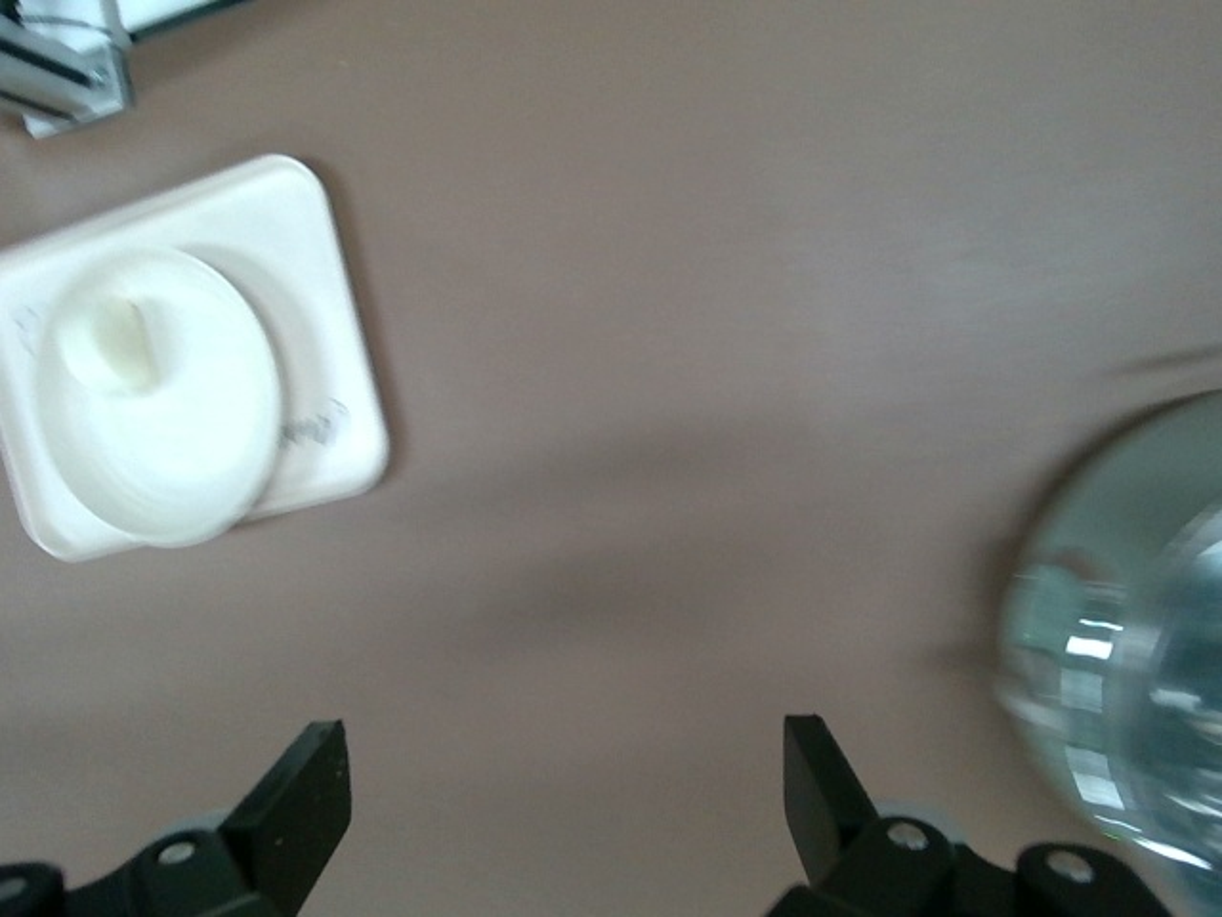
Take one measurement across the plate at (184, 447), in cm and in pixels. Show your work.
Physical size ≈ 20.5 cm
Edges: (159, 249), (159, 545)
Size in the image = 545 − 249 = 296 px
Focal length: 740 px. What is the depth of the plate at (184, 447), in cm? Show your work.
Distance = focal length × physical size / size in the image = 740 × 20.5 / 296 = 51.2 cm
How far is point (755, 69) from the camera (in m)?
0.404
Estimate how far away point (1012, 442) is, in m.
0.396
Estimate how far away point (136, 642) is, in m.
0.548
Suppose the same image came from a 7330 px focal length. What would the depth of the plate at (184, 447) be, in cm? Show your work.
Distance = focal length × physical size / size in the image = 7330 × 20.5 / 296 = 507.7 cm
